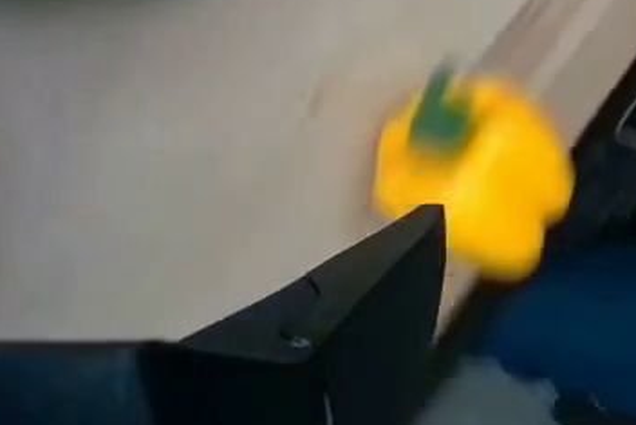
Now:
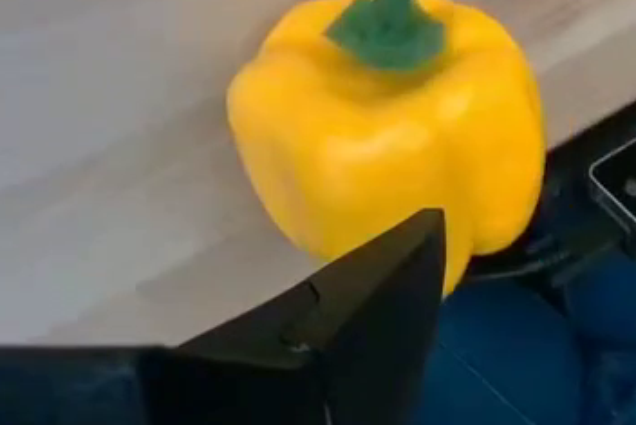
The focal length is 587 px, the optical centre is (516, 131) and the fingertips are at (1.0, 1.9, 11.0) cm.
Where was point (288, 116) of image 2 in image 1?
[407, 198]
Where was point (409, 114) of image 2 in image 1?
[465, 167]
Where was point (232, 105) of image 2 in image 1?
[377, 205]
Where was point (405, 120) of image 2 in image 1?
[464, 171]
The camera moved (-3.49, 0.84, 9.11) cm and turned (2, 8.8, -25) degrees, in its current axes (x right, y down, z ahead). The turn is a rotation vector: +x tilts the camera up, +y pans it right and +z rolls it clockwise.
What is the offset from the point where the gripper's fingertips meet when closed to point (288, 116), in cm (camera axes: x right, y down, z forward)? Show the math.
Match in image 1: (407, 198)
Lens distortion: small, but the parallax is too slight for a reliable depth
Estimated depth: about 13.1 cm
Right of the camera = (x - centre x) * depth / focal length = (288 - 516) * 13.1 / 587 = -5.1 cm
Down from the camera = (y - centre y) * depth / focal length = (116 - 131) * 13.1 / 587 = -0.3 cm
From the fingertips = (right, down, depth) - fingertips = (-5.1, -0.3, 13.1) - (1.0, 1.9, 11.0) = (-6.1, -2.2, 2.1) cm
Between the fingers? no
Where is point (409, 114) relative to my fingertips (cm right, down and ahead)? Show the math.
Match in image 1: (465, 167)
Lens distortion: small
With the camera's turn undone = (465, 167) rotated by (-2, -8.8, 25) degrees = (359, 143)
Disparity in x = 359 - 409 = -50 px
Pixels from centre = 359 - 516 = -157 px
Depth = (focal length * move right - pixels from centre * move ahead) / disparity = (587 * (-3.49) - (-157) * 9.11) / (-50) = (-2048.63 - (-1430.27)) / (-50) = -618.36 / (-50) = 12.4 cm
Right of the camera = (x - centre x) * depth / focal length = (409 - 516) * 12.4 / 587 = -2.3 cm
Down from the camera = (y - centre y) * depth / focal length = (114 - 131) * 12.4 / 587 = -0.4 cm
From the fingertips = (right, down, depth) - fingertips = (-2.3, -0.4, 12.4) - (1.0, 1.9, 11.0) = (-3.3, -2.3, 1.4) cm
Between the fingers? no
